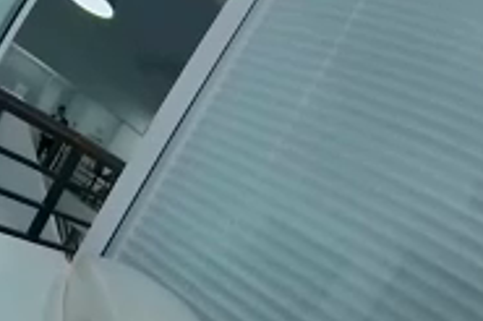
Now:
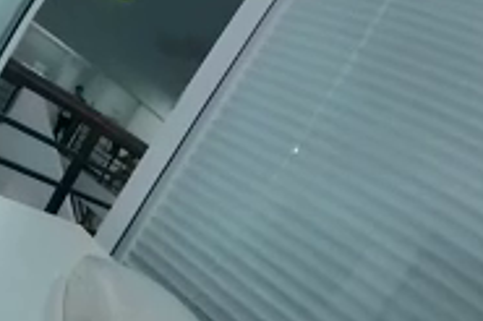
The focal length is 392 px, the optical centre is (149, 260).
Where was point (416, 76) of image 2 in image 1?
[390, 82]
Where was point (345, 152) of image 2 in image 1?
[324, 161]
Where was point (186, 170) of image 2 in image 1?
[166, 184]
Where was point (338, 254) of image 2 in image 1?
[322, 262]
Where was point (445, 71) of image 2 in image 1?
[418, 75]
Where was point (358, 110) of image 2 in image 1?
[335, 119]
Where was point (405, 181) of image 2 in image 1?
[385, 186]
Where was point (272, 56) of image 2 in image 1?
[247, 69]
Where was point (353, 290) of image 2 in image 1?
[339, 297]
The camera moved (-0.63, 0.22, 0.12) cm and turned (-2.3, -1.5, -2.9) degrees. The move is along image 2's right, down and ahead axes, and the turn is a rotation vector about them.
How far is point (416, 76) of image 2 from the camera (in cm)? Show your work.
Match in image 1: (390, 82)
Lens distortion: too large to triangulate
Estimated depth ≈ 43.7 cm
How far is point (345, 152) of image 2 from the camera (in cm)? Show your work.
Match in image 1: (324, 161)
Lens distortion: too large to triangulate
Estimated depth ≈ 48.6 cm
